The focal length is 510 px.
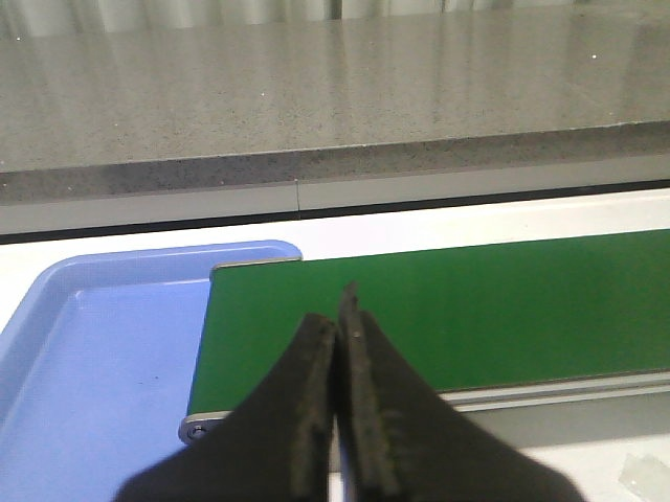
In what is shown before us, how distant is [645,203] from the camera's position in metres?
0.622

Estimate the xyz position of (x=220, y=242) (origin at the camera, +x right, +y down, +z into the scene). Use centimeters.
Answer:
(-13.4, 1.7, 59.7)

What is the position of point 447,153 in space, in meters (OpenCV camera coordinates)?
(0.128, -0.086, 0.591)

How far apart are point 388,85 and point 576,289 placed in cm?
43.9

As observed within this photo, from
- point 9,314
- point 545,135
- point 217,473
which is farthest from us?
point 545,135

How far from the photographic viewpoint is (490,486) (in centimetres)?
6.0

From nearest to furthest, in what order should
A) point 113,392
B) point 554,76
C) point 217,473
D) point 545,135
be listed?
point 217,473, point 113,392, point 545,135, point 554,76

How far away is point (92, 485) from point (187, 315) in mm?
169

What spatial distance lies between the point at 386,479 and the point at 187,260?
0.493m

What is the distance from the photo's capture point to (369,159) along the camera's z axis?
590 millimetres

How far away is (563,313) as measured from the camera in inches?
15.00

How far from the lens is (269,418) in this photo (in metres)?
0.075

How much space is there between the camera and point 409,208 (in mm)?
640

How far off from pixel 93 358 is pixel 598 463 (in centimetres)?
40.9

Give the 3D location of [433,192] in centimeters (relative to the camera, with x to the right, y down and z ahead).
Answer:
(12.0, -4.3, 62.9)

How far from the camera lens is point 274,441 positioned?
6.9 centimetres

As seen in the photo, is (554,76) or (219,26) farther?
(219,26)

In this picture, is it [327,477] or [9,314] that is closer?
[327,477]

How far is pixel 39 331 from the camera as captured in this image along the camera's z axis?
469 mm

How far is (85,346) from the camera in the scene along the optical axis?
46.6cm

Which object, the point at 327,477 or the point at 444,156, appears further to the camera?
the point at 444,156

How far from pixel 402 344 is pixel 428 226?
0.865 ft

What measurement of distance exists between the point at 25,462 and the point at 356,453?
0.396 metres
